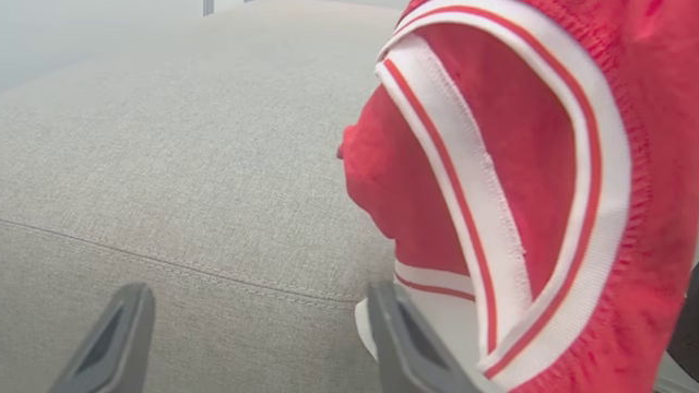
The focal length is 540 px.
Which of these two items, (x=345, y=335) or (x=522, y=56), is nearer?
(x=522, y=56)

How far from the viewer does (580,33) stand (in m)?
0.185

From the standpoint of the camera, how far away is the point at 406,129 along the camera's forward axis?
21.3 centimetres

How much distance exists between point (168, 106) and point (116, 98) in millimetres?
55

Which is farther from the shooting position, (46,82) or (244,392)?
(46,82)

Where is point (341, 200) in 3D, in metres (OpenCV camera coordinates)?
(-0.007, 0.003, 0.398)

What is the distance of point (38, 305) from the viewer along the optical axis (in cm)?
35.3

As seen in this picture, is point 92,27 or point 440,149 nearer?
point 440,149

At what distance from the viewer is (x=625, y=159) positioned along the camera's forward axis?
0.600ft

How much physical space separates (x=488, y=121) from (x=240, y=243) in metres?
0.200

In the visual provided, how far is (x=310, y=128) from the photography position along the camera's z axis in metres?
0.484

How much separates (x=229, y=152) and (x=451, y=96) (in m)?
0.261

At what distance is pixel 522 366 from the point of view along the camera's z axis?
199 mm

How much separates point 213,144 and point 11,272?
0.598ft

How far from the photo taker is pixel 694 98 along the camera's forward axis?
0.169 meters

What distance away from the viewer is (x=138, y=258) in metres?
0.345

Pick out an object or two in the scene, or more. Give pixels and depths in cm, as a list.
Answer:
- seat [138,161]: 40.6 cm

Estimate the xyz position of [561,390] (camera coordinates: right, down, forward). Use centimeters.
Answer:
(7.2, 6.7, 19.4)
